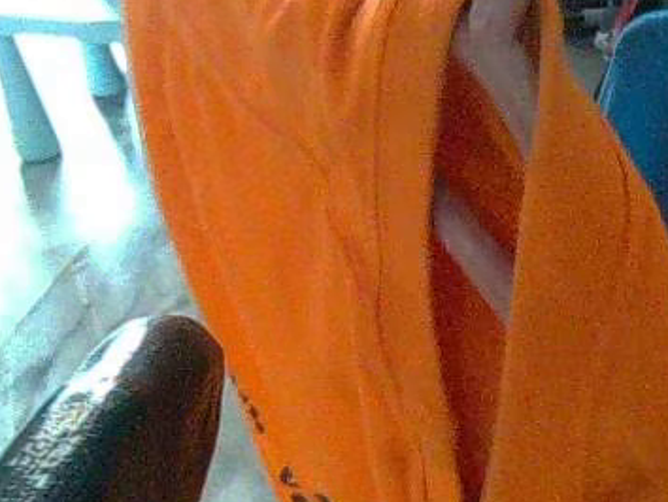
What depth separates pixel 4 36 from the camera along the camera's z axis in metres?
1.319

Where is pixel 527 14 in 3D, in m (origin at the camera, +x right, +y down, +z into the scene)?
(0.021, -0.026, 0.085)

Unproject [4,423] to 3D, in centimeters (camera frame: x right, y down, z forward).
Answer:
(-41.6, 22.2, 101.9)

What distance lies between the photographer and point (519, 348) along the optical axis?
91 mm

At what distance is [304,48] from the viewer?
0.117 m

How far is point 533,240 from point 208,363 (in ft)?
0.140

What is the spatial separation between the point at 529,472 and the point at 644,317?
0.078 feet

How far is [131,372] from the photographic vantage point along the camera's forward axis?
8.3cm

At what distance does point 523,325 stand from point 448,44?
3.4 cm

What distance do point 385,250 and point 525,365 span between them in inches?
1.04

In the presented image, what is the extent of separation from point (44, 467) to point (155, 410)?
0.014m

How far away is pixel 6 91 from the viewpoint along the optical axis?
4.496 feet

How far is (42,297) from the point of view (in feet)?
3.883

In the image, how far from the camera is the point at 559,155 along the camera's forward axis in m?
0.083

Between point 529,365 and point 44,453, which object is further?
point 529,365

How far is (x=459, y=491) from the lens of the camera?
10.8 centimetres

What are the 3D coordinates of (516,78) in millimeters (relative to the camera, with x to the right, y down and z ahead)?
(21, -20, 88)

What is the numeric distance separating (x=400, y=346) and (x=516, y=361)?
0.072 feet

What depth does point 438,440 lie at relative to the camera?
10.9cm
